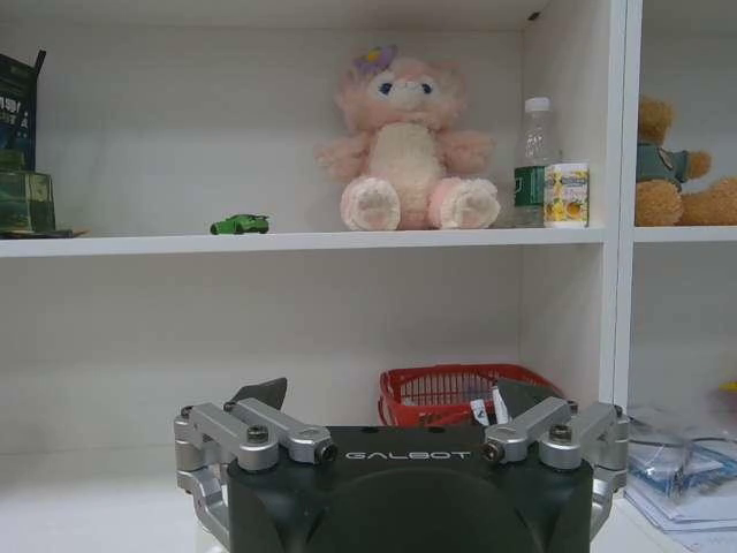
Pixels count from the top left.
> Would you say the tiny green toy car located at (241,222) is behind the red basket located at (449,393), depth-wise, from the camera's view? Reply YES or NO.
NO
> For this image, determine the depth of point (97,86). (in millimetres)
It's roughly 692 millimetres from the lens.
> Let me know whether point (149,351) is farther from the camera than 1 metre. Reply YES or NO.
NO
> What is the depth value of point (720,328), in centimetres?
About 82.7 centimetres.
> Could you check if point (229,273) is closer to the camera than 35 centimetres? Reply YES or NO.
NO
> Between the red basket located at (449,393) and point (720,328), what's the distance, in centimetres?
Roughly 52.0 centimetres in a straight line.
